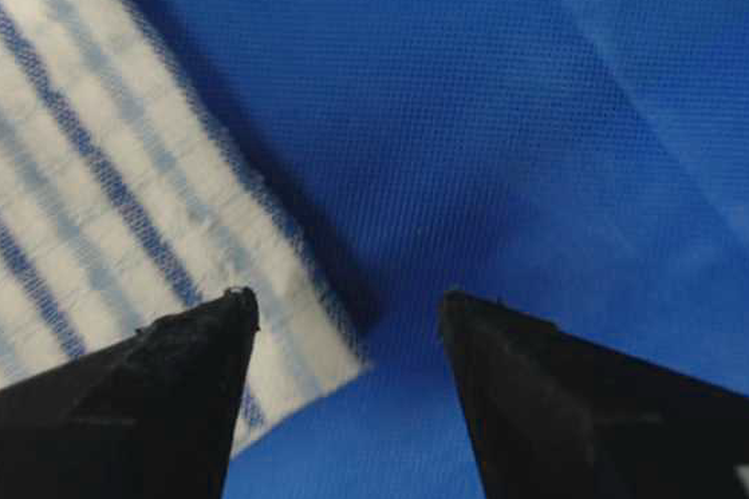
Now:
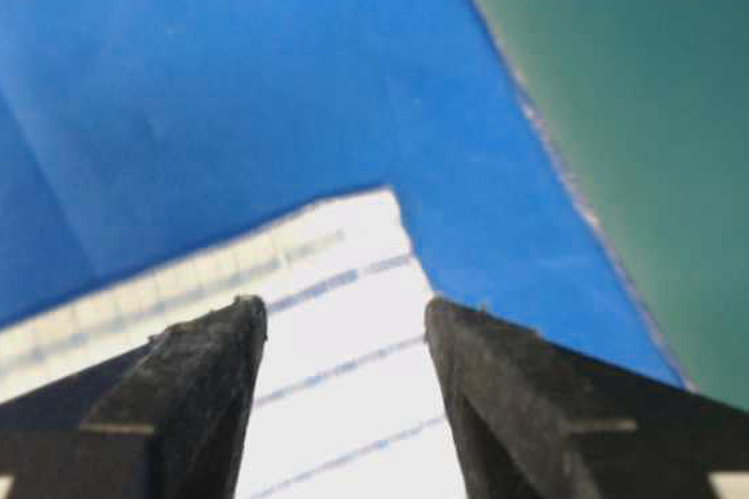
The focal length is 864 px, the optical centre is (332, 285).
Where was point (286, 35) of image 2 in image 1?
out of view
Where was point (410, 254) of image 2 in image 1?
out of view
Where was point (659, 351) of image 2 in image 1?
out of view
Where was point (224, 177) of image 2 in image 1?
out of view
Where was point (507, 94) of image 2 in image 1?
out of view
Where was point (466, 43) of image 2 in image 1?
out of view
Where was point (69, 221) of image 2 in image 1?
out of view
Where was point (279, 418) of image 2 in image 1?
out of view
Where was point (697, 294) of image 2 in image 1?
out of view
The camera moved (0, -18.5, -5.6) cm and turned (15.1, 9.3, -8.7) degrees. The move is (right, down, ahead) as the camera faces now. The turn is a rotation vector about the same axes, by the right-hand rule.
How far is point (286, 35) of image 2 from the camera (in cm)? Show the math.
In image 1: out of view, so can't triangulate
Depth by eye ≈ 30.5 cm
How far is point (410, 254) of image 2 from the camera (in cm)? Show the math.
In image 1: out of view, so can't triangulate
Depth by eye ≈ 29.8 cm
